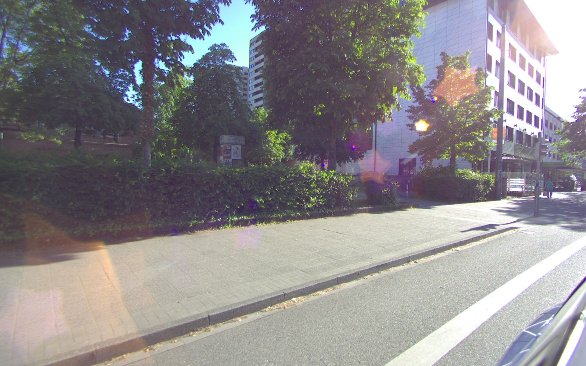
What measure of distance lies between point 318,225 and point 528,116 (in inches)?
1717

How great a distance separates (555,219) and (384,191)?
20.9 ft

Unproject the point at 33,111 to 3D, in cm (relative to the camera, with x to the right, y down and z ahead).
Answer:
(-1185, -304, 1402)

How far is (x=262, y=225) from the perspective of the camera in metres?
7.92

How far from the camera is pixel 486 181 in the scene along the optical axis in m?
21.0

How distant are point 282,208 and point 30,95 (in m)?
15.5

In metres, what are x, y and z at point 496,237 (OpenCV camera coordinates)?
(5.36, 1.44, 7.85)

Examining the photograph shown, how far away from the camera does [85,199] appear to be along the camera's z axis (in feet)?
19.8

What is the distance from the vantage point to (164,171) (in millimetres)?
7355

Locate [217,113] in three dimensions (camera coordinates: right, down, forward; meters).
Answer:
(-4.46, -3.94, 18.79)

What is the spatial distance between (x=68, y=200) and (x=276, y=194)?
4.94m

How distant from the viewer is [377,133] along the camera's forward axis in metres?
38.1

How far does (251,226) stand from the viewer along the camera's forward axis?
783 cm

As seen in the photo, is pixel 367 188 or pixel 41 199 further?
pixel 367 188

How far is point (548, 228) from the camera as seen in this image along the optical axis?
9237mm

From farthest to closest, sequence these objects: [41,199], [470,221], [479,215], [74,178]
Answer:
[479,215], [470,221], [74,178], [41,199]

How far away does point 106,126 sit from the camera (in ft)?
54.4

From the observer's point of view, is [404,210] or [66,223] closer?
[66,223]

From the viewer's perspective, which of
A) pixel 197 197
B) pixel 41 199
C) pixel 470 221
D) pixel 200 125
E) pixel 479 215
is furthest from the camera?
pixel 200 125

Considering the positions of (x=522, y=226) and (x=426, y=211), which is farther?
(x=426, y=211)

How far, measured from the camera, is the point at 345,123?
12219 millimetres

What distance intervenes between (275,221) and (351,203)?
3.75m

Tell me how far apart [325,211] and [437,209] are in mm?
5805
